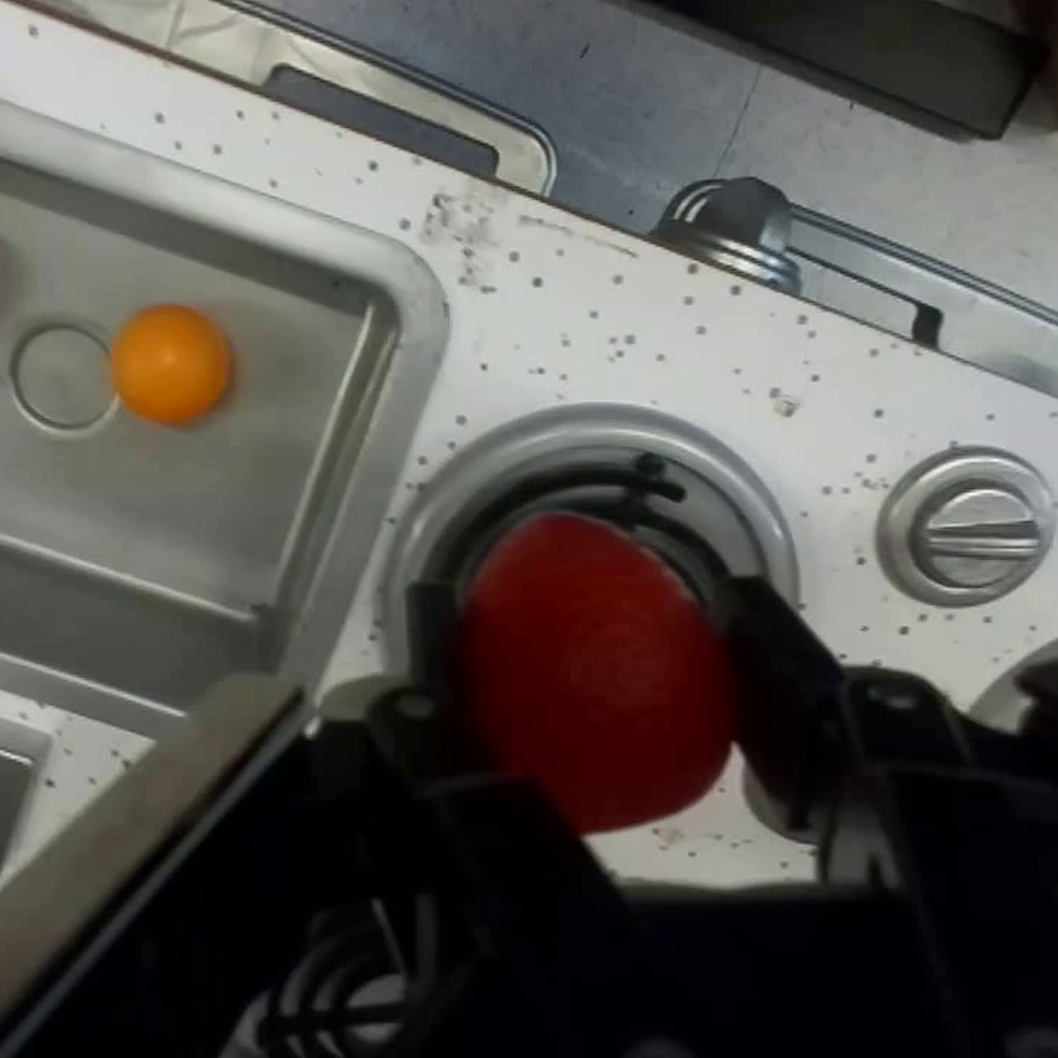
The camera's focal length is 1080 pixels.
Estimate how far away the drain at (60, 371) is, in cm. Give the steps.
True span: about 3.9 cm
Edge pixels: (53, 324), (69, 430)
Span in pixels = sqrt((69 - 53)^2 + (430 - 324)^2) = 107 px
Depth = focal length * true span / span in pixels = 1080 * 3.9 / 107 = 39.4 cm
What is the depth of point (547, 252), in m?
0.334
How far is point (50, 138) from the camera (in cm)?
32.7
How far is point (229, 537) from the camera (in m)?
0.418
